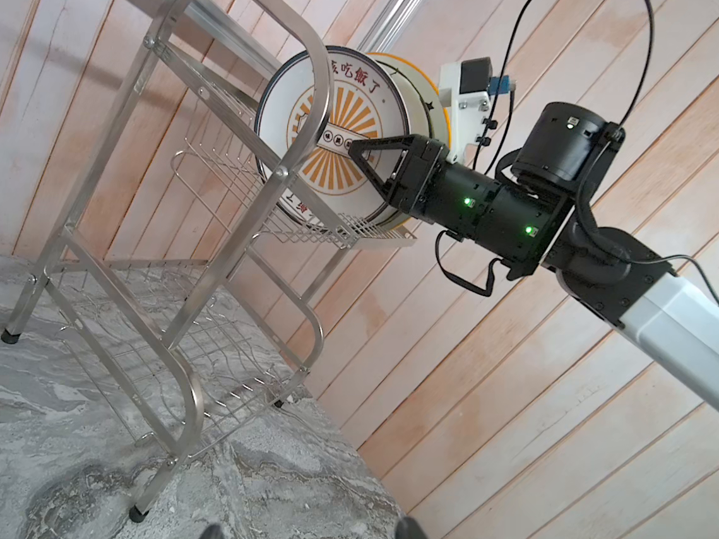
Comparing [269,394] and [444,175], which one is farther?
[269,394]

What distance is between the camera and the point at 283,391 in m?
0.67

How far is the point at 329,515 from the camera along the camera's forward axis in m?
0.56

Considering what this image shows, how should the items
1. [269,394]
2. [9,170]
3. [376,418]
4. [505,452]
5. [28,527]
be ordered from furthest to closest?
[376,418] > [505,452] > [269,394] > [9,170] > [28,527]

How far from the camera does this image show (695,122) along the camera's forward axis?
674 mm

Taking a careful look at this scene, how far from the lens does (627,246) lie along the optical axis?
37.2 centimetres

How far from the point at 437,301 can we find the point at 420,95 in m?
0.37

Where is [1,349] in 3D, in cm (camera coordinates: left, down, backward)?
(37.6, 7.8, -40.0)

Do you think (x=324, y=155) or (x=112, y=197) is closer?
(x=324, y=155)

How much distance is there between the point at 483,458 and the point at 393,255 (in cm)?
36.4

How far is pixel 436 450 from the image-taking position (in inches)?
29.89

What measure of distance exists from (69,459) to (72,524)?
6.1 cm

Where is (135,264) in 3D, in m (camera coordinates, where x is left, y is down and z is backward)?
(0.380, -0.008, -0.681)

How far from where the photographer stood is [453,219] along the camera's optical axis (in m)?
0.42

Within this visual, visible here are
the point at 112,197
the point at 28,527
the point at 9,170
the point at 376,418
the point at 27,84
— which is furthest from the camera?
the point at 376,418

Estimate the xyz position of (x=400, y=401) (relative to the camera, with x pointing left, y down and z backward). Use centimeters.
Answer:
(-7.2, 23.1, -78.4)

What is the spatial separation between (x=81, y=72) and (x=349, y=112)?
31.0cm

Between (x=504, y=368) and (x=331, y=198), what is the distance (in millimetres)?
432

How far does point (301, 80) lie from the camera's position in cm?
47.1

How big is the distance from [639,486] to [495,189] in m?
0.54

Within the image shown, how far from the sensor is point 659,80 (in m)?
0.69

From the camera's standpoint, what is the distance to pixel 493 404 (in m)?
0.74

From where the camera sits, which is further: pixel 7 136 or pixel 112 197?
pixel 112 197
